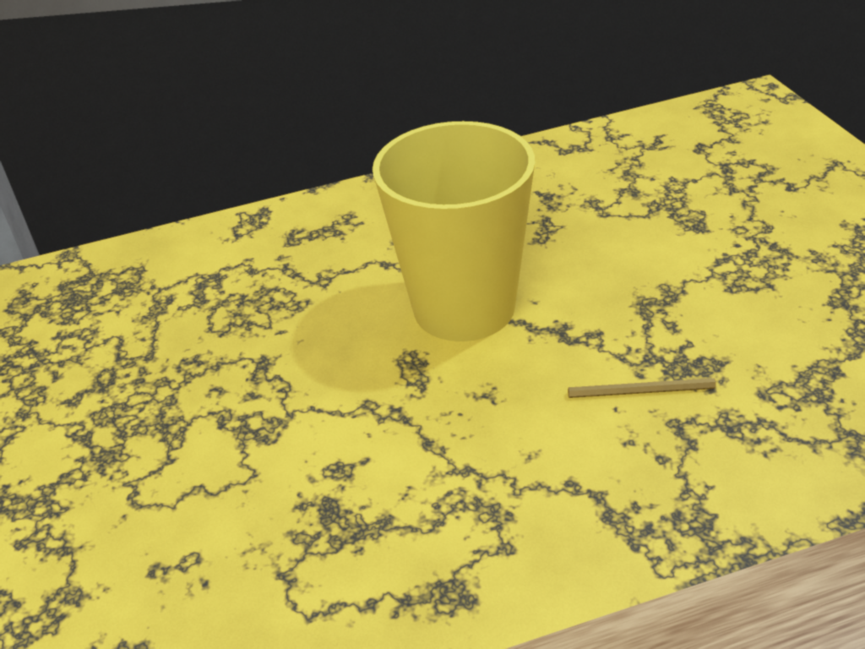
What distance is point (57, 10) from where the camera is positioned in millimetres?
3242

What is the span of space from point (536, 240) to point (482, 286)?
3.84 inches

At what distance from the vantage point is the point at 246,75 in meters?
2.818

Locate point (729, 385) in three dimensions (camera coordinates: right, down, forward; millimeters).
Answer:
(138, 28, 466)

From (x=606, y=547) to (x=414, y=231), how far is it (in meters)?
0.161

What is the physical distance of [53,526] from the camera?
1.423 ft

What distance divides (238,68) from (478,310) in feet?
8.344

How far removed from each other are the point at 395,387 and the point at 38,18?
3.201 metres

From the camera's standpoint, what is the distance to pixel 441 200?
20.21 inches

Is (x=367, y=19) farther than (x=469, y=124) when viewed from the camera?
Yes

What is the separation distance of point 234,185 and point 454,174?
1.956 metres

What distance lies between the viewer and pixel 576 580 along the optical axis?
393mm

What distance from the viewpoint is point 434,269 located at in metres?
0.469

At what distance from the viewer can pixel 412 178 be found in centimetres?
49.9

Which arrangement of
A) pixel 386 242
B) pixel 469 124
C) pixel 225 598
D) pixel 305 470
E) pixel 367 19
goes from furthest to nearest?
pixel 367 19 > pixel 386 242 > pixel 469 124 > pixel 305 470 > pixel 225 598

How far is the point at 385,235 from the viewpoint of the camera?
57.8cm

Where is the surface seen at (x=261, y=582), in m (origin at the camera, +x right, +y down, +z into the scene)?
(-0.069, 0.104, 0.403)

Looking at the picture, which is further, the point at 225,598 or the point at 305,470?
the point at 305,470

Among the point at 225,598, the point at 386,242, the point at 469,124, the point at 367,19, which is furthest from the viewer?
the point at 367,19

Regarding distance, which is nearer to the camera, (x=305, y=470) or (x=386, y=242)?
(x=305, y=470)

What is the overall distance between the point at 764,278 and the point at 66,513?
359mm

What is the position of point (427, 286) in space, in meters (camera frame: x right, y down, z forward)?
(-0.002, -0.018, 0.480)

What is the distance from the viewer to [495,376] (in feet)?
1.584
